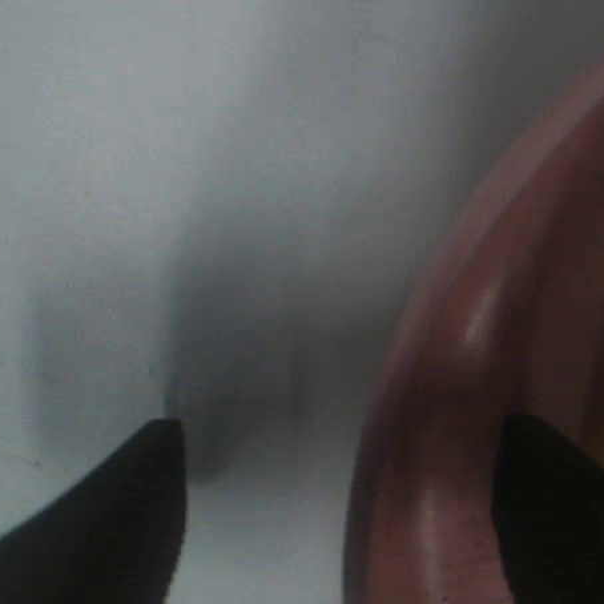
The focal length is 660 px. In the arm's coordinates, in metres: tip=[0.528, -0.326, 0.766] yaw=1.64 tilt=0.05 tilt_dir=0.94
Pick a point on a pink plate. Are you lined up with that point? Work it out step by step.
Pink plate: at (540, 266)
Where the gripper would land: (338, 438)
Offset right in the image ≈ 0.031 m
Offset up in the image ≈ 0.039 m
Image right, in the arm's axes = (cos(yaw), sin(yaw)) = (cos(1.64), sin(1.64)) = (-0.069, 0.998)
Image up, in the arm's axes = (-sin(yaw), cos(yaw)) = (-0.998, -0.069)
Move = offset right × image right + offset up × image up = 0.031 × (-0.069, 0.998) + 0.039 × (-0.998, -0.069) = (-0.041, 0.028) m
Goal = tip + move = (0.528, -0.326) + (-0.041, 0.028) = (0.487, -0.298) m
Length of the move = √((-0.041)² + 0.028²) = 0.050 m
Lined up (within 0.02 m)? 0.050 ≥ 0.02, so no
